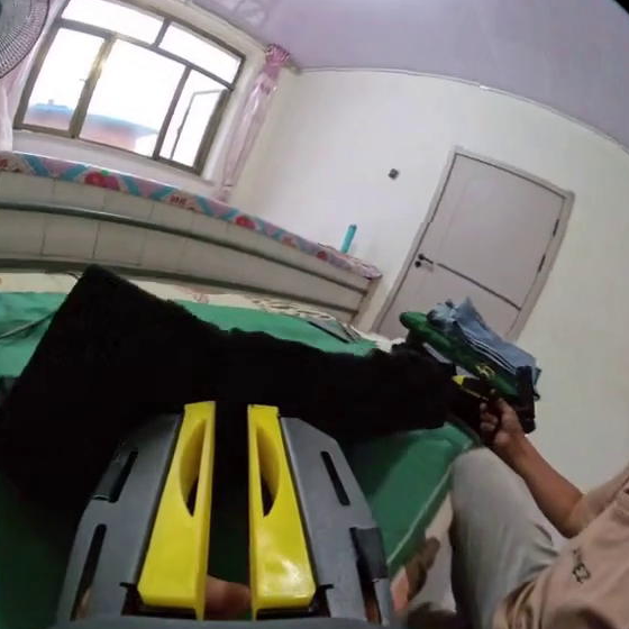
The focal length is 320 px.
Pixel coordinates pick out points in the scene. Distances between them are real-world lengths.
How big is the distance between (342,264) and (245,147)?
214.0 centimetres

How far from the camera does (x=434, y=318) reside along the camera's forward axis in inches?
37.63

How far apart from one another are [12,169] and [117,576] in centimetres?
134.3

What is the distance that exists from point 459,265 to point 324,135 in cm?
209.1

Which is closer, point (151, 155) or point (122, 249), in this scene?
point (122, 249)

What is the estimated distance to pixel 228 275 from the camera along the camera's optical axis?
1.741 m

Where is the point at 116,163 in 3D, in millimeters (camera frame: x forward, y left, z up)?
(2616, 1764, 1618)

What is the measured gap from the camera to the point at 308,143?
3.618 m

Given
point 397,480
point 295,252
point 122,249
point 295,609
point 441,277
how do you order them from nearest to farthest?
point 295,609 → point 397,480 → point 122,249 → point 295,252 → point 441,277

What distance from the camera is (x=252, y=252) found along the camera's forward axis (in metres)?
1.792

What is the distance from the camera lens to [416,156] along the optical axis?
9.845ft

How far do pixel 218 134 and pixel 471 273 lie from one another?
3.033 meters

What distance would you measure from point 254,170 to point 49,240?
323.0 centimetres

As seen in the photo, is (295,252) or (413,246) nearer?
(295,252)

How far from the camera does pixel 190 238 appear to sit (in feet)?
4.786

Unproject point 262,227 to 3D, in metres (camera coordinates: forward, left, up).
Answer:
(1.750, 0.265, 0.485)

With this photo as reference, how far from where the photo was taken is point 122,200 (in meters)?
1.131

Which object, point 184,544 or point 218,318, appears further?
point 218,318

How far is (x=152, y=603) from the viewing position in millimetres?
39

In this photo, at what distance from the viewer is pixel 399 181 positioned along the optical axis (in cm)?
306.1

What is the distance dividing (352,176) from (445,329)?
2.792 m

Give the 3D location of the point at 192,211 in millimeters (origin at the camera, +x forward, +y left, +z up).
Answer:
(1405, 530, 502)

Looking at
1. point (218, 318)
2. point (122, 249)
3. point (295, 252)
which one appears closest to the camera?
point (218, 318)
